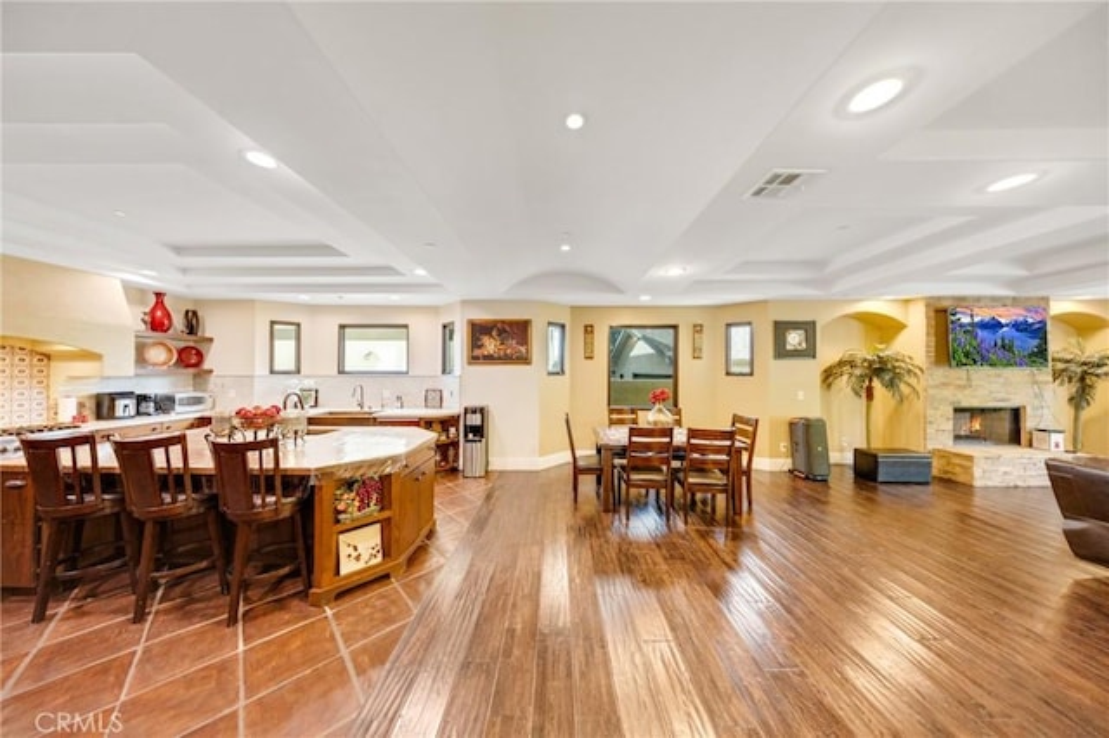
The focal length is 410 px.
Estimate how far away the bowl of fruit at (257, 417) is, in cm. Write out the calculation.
Opposite edges: (234, 416), (280, 415)
Actual size: about 33.1 cm
Apparent size = sqrt((280 - 234)^2 + (416 - 415)^2) = 46 px
Depth = focal length * actual size / apparent size = 410 * 33.1 / 46 = 295.0 cm
